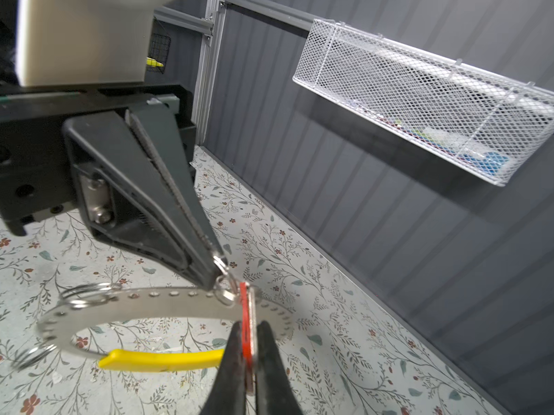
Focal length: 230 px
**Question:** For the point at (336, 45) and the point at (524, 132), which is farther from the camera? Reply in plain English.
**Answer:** The point at (336, 45) is the more distant one.

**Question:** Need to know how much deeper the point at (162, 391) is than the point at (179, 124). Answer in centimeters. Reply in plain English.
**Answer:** Around 17.7 cm, I think.

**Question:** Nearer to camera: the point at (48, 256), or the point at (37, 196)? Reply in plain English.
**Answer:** It looks like the point at (37, 196) is nearer.

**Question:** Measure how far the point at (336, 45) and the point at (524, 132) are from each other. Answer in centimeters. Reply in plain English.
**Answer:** 30.8 cm or so.

